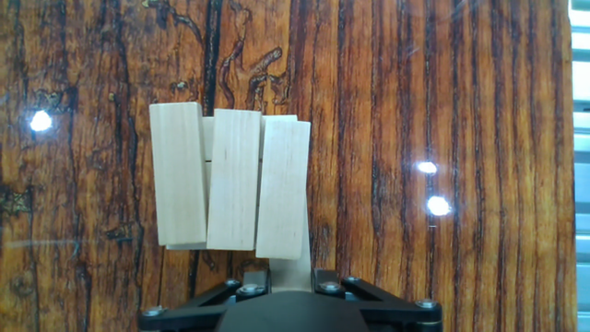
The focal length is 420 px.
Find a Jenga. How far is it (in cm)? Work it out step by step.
Location: (230, 180)
Edge pixels: (230, 249), (238, 110)
Size in the image = sqrt((238 - 230)^2 + (249 - 110)^2) = 139 px
Physical size ≈ 7.5 cm
Depth = focal length * physical size / size in the image = 420 * 7.5 / 139 = 22.7 cm
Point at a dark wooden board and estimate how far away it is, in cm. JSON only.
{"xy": [442, 110], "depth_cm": 32.2}
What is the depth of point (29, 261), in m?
0.304
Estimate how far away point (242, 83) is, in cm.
31.3
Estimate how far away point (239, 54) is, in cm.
31.3
